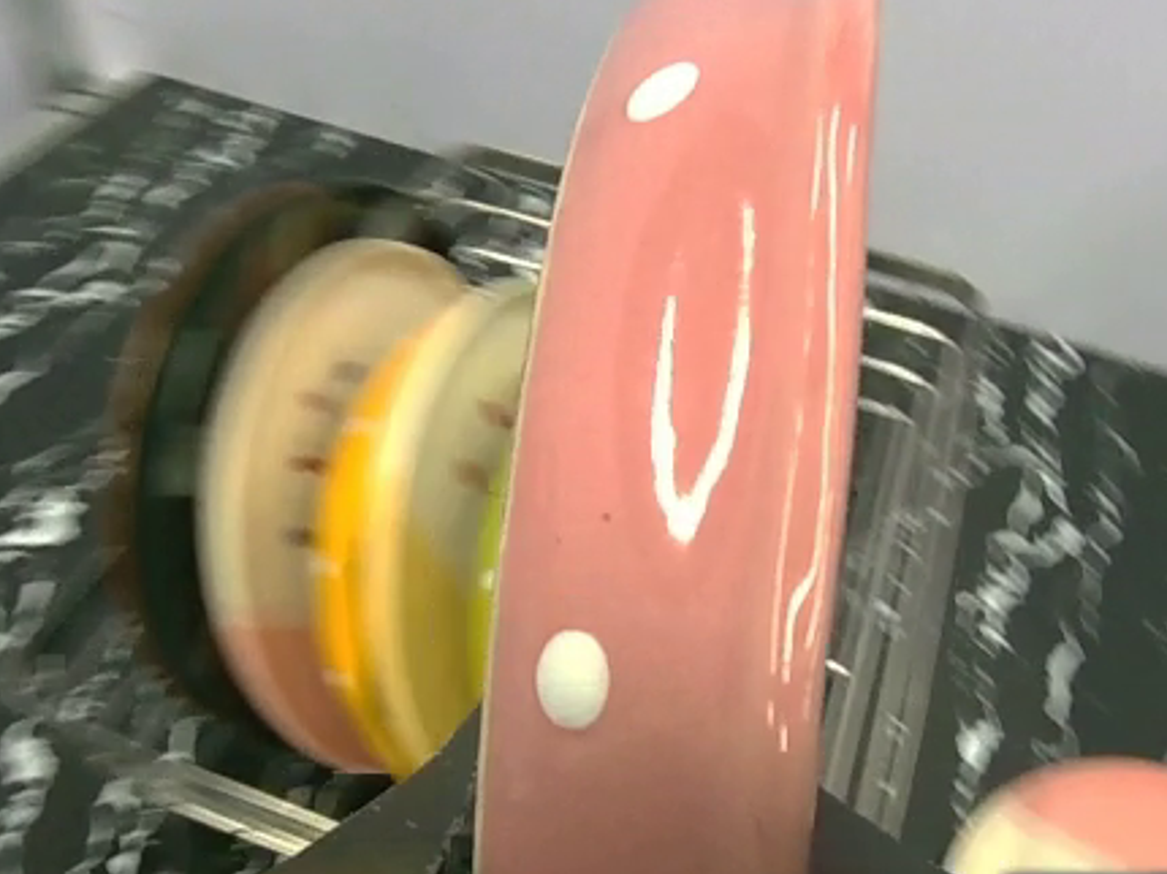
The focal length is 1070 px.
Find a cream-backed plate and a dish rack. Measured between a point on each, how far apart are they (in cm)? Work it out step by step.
Cream-backed plate: pixel (356, 297), depth ≈ 39.3 cm
Dish rack: pixel (74, 677), depth ≈ 49.2 cm
Difference in the image plane ≈ 21.8 cm
Depth difference = 49.2 − 39.3 = 9.9 cm
Total distance = √(difference in the image plane² + depth difference²) = √(21.8² + 9.9²) = 23.9 cm
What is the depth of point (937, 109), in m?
0.643
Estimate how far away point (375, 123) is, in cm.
79.9
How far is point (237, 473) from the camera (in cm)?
34.2
